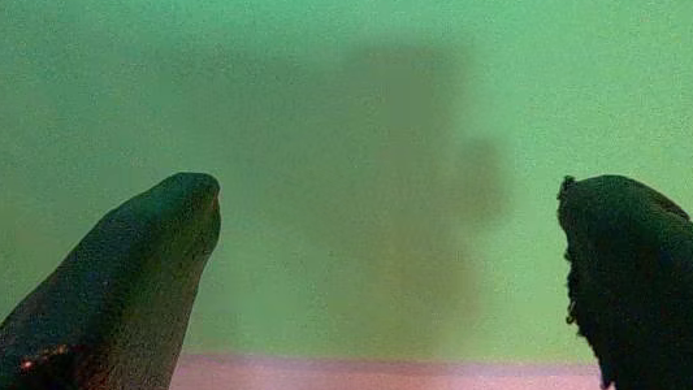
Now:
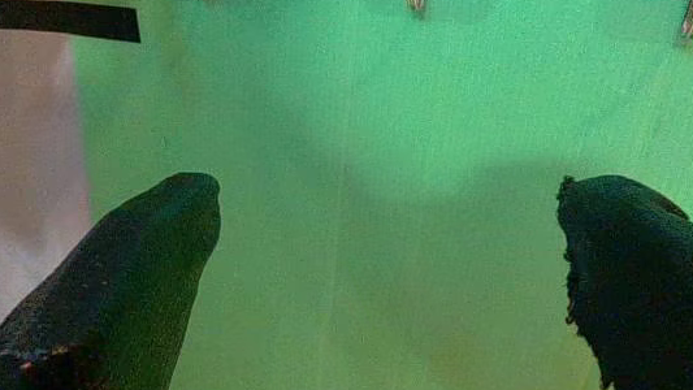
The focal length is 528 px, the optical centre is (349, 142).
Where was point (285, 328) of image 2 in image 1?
hidden
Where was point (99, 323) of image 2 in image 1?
on the gripper
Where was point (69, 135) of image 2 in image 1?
out of view
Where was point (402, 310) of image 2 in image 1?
[210, 165]
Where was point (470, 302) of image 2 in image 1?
[268, 134]
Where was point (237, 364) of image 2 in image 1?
hidden
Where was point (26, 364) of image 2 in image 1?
on the gripper
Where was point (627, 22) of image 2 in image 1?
out of view
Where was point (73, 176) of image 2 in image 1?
out of view
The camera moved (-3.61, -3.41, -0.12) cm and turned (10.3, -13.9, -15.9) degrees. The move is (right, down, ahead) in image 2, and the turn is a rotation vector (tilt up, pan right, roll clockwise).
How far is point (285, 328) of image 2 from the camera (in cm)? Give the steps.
In image 1: hidden, so can't triangulate
Depth by eye ≈ 28.4 cm
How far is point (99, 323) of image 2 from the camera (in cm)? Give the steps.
In image 1: it moves with the camera, so can't triangulate
Depth by eye ≈ 6.1 cm
